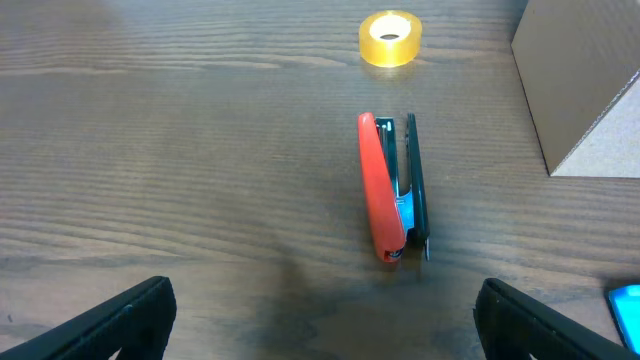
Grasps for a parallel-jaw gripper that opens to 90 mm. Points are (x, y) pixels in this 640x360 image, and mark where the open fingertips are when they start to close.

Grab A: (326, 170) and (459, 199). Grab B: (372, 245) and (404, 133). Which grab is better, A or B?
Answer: A

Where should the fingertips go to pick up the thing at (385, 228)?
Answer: [[345, 184], [438, 180]]

